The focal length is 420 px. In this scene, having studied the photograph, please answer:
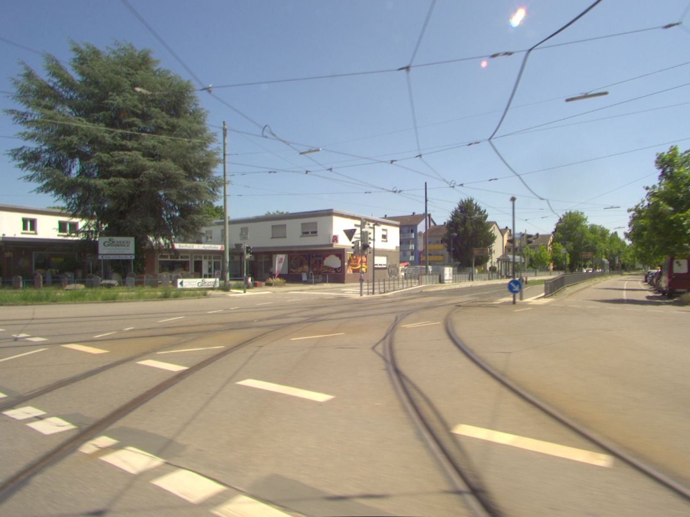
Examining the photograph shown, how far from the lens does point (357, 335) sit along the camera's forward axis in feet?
32.0

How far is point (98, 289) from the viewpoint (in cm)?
2384

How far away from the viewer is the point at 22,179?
30.6 m

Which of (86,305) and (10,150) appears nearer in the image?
(86,305)

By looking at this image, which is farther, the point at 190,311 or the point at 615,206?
the point at 615,206

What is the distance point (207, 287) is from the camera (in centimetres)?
3083

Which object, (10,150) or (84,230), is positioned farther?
(84,230)

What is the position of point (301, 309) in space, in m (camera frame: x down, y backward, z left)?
(1.91, -16.31, 1.64)

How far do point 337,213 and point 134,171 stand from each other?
17568 mm

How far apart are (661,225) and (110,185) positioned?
32.7 meters

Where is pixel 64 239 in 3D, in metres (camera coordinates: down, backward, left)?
(-1.56, -38.26, 24.16)

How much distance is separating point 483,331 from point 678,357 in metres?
4.13

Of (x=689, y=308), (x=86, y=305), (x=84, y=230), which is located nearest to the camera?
(x=689, y=308)

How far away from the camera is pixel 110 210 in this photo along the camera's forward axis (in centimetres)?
3426

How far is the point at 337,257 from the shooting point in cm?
4349

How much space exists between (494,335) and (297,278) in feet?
124

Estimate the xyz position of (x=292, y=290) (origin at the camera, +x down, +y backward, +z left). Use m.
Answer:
(2.41, -32.97, 4.03)

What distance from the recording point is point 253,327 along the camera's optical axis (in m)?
11.3

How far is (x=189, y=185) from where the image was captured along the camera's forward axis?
104 ft

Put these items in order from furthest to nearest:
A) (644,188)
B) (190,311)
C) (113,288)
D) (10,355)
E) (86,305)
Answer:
(644,188)
(113,288)
(86,305)
(190,311)
(10,355)

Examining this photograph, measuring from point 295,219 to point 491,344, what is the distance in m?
37.0

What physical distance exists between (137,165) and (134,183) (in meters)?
1.28

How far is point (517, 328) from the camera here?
1104 cm
